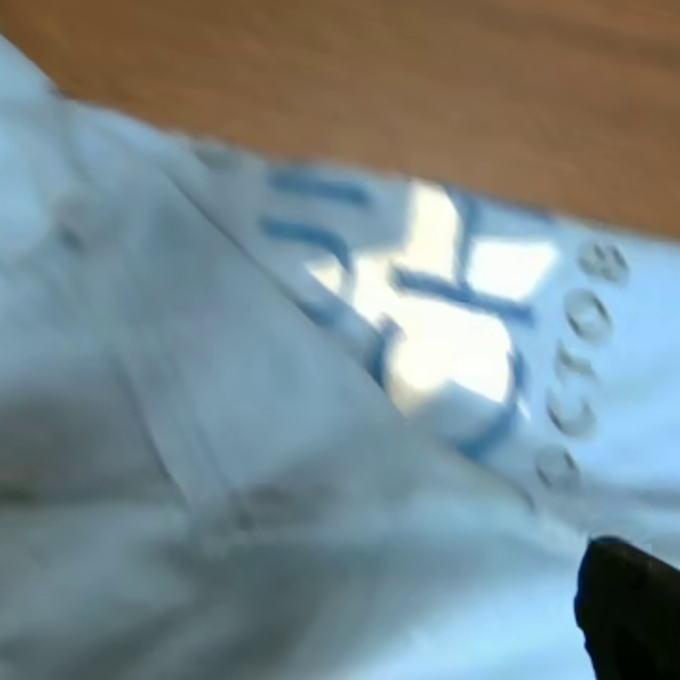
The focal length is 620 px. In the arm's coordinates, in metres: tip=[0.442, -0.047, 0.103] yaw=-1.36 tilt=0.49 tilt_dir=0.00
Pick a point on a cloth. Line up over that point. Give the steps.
Cloth: at (252, 380)
Spot straight below the gripper: (250, 450)
Gap right in the picture ≈ 0.000 m
Gap up in the picture ≈ 0.024 m
Picture right, in the arm's axes = (cos(yaw), sin(yaw)) = (cos(-1.36), sin(-1.36)) = (0.209, -0.978)
Picture up, in the arm's axes = (-sin(yaw), cos(yaw)) = (0.978, 0.209)
Move = gap right * picture right + gap up * picture up = 0.000 * (0.209, -0.978) + 0.024 * (0.978, 0.209) = (0.023, 0.005) m
Goal = tip + move = (0.442, -0.047) + (0.023, 0.005) = (0.465, -0.042) m
Length of the move = sqrt(0.023^2 + 0.005^2) = 0.024 m
Lined up before the move (within 0.02 m)? 0.024 >= 0.02, so no
